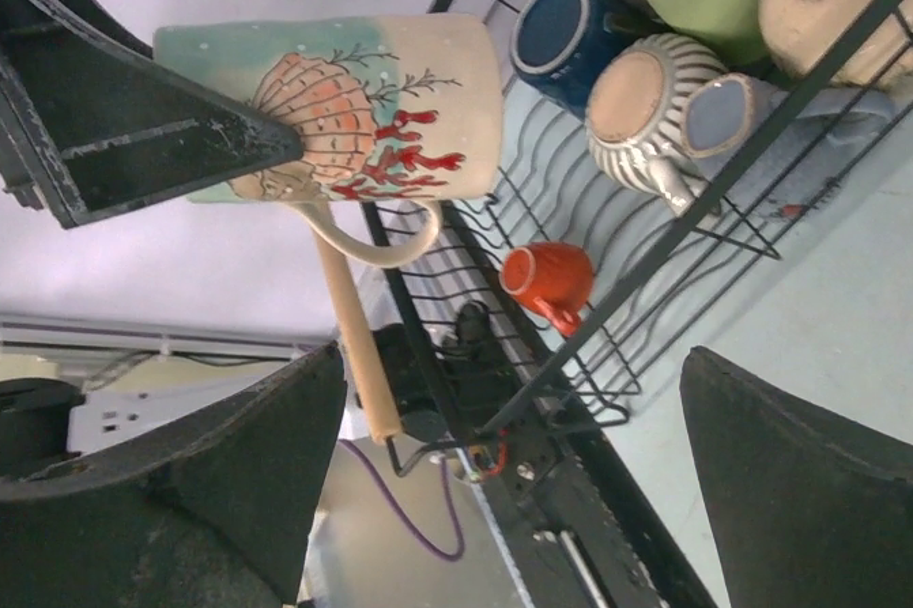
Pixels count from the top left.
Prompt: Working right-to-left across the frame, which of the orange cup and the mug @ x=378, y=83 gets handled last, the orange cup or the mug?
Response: The mug

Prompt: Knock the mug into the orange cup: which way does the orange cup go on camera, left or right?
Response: Right

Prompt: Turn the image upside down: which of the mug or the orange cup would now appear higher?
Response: The orange cup

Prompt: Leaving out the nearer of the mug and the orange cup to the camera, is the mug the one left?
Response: No

